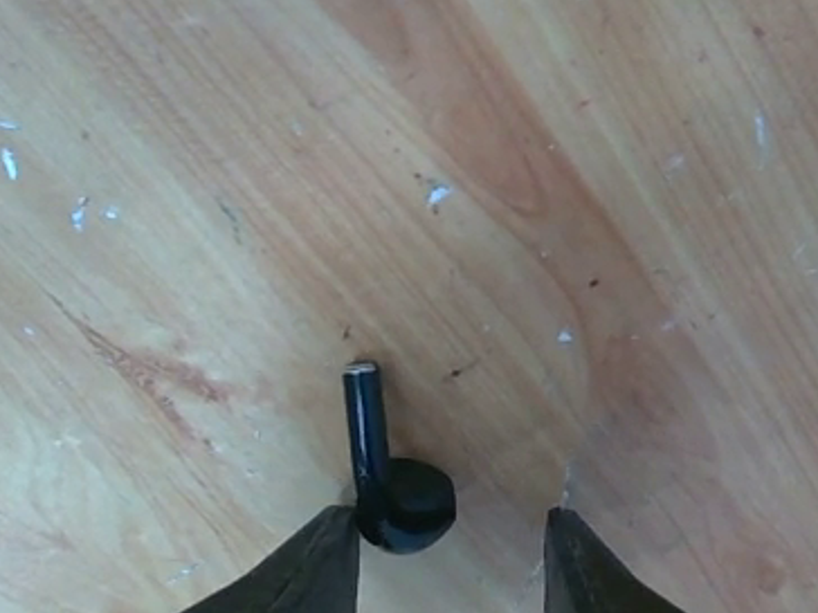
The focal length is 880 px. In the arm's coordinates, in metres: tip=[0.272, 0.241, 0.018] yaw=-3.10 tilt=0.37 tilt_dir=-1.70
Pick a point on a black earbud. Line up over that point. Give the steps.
Black earbud: at (401, 495)
Spot straight below the gripper: (449, 531)
Error right in the picture ≈ -0.008 m
Error up in the picture ≈ 0.008 m
Picture right, in the arm's axes = (cos(yaw), sin(yaw)) = (cos(-3.10), sin(-3.10)) = (-0.999, -0.042)
Picture up, in the arm's axes = (-sin(yaw), cos(yaw)) = (0.042, -0.999)
Move = error right × picture right + error up × picture up = -0.008 × (-0.999, -0.042) + 0.008 × (0.042, -0.999) = (0.008, -0.008) m
Target = tip + move = (0.272, 0.241) + (0.008, -0.008) = (0.280, 0.233) m
Distance to move = √(0.008² + (-0.008)²) = 0.011 m
Lined up to begin with (within 0.02 m)? 0.011 < 0.02, so yes
